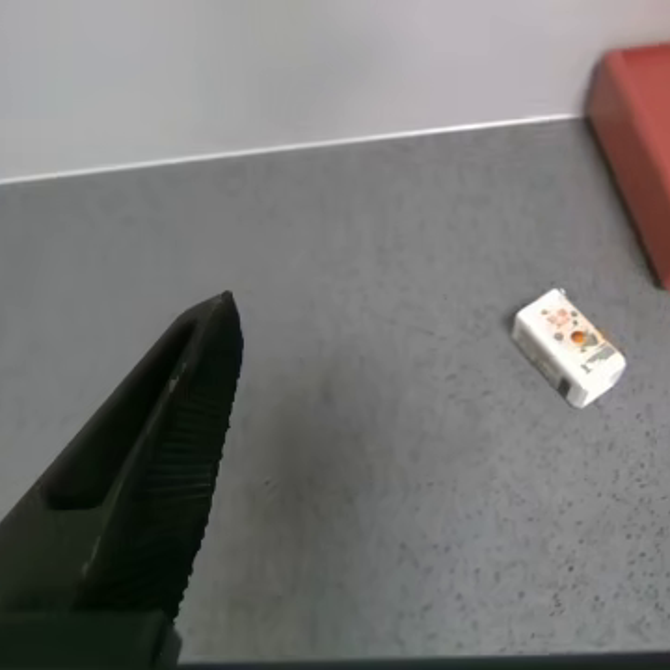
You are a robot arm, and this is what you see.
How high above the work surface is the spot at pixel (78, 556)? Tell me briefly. Its height is 36.1 centimeters.
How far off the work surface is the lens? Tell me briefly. The camera is at 43.2 centimeters.
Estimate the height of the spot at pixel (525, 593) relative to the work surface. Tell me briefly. It's 0.0 centimeters up.
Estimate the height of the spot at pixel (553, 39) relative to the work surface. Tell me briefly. Its height is 8.8 centimeters.
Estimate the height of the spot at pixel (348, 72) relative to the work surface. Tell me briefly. Its height is 7.8 centimeters.
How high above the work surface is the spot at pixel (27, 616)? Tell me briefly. Its height is 36.4 centimeters.
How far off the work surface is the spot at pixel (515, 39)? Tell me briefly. It's 9.2 centimeters up.
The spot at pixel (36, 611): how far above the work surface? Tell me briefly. It's 36.4 centimeters up.
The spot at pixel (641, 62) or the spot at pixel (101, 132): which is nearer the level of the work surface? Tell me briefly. It's the spot at pixel (101, 132).
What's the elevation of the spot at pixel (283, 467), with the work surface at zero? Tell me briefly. It's 0.0 centimeters up.
